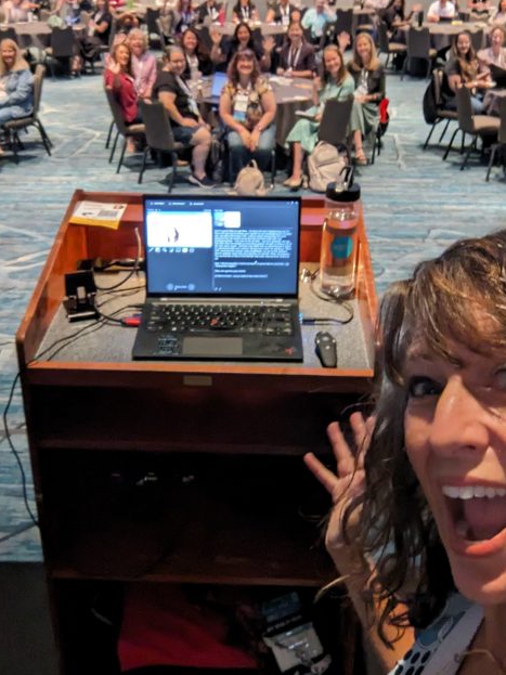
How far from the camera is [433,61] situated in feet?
43.9

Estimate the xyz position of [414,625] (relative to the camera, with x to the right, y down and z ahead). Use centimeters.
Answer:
(27, 48, 134)

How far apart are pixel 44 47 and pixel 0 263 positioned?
894cm

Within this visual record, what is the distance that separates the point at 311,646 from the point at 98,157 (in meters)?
7.10

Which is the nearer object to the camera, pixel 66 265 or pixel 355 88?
pixel 66 265

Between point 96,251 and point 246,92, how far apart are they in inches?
202

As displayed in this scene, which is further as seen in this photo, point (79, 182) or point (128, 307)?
point (79, 182)

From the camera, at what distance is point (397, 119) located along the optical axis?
10.6 metres

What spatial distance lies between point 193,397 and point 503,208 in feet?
18.8

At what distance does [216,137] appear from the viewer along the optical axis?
25.9 ft

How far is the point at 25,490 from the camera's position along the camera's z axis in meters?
3.50

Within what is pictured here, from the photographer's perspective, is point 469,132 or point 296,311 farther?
point 469,132

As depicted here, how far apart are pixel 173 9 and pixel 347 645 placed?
50.3ft

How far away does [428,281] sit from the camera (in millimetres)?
1042

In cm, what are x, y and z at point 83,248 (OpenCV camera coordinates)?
(-59, -31, 272)

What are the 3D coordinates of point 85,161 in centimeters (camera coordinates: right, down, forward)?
(-182, -190, 851)

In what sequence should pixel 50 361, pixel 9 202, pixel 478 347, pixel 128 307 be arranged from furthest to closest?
1. pixel 9 202
2. pixel 128 307
3. pixel 50 361
4. pixel 478 347

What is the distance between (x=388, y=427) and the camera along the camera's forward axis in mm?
1233

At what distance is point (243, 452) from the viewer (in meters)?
2.16

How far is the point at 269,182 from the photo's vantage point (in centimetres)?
779

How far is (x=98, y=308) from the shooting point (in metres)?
2.44

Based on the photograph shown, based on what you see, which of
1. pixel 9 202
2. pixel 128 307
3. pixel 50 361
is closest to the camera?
pixel 50 361

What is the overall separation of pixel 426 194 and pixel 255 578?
591 cm
